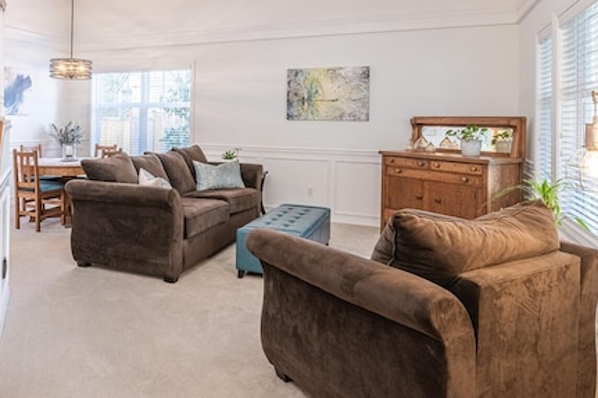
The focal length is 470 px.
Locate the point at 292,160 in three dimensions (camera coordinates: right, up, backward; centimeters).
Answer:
(-11, 52, -629)

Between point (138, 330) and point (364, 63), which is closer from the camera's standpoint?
point (138, 330)

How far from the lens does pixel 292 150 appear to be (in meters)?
6.26

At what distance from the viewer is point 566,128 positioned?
365 cm

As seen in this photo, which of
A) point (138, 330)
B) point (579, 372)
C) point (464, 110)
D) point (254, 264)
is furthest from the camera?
point (464, 110)

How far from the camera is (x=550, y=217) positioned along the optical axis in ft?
6.09

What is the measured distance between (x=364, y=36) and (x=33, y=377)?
5164 millimetres

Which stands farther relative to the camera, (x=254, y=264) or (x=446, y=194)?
(x=446, y=194)

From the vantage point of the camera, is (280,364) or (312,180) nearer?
(280,364)

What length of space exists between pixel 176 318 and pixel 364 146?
3.75m

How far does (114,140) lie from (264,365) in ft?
18.8

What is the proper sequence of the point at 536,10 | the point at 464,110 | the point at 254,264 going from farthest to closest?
the point at 464,110, the point at 536,10, the point at 254,264

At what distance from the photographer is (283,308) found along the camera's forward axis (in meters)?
2.09

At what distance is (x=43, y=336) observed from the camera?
250 cm

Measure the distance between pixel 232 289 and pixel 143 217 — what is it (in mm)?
889

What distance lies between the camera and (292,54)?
615 cm

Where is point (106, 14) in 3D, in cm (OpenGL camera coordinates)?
(-299, 286, -695)

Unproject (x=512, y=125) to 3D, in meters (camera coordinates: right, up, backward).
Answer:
(2.11, 0.73, -4.93)

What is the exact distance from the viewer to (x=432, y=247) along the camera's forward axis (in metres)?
1.50

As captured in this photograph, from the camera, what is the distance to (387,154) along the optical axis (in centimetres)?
520

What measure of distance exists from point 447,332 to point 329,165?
4819 mm

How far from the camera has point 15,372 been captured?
2.11 metres

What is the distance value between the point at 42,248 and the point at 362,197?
3.74 m
